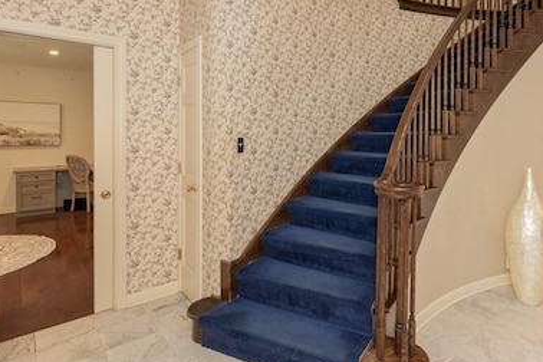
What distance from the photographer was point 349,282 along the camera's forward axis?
2.58m

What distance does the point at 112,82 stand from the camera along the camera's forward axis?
120 inches

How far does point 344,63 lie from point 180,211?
208cm

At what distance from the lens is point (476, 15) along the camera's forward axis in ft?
11.6

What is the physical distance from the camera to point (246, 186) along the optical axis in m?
3.01

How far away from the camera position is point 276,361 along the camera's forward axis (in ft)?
7.66

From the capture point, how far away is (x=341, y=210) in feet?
9.72

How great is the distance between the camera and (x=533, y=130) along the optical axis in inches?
117

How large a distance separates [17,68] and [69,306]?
5237mm

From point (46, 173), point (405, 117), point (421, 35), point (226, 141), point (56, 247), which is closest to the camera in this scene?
point (405, 117)

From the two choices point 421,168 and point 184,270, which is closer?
point 421,168

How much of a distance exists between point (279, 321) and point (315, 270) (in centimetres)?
45

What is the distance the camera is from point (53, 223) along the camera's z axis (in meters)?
6.36

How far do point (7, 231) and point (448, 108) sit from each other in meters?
5.91

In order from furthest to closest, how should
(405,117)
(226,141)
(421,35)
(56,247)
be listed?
(56,247) > (421,35) > (226,141) > (405,117)

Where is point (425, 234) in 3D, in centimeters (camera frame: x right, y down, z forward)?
(111, 38, 254)

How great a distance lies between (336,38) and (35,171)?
18.9 ft

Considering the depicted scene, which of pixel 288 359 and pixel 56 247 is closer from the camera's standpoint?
pixel 288 359

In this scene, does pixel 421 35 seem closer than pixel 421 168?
No

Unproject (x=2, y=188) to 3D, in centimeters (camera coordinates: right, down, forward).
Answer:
(-429, 4, 708)

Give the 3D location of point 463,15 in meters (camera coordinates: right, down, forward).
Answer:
(1.47, -1.27, 2.48)

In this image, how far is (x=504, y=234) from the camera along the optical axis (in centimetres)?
299

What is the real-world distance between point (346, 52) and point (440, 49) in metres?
1.35
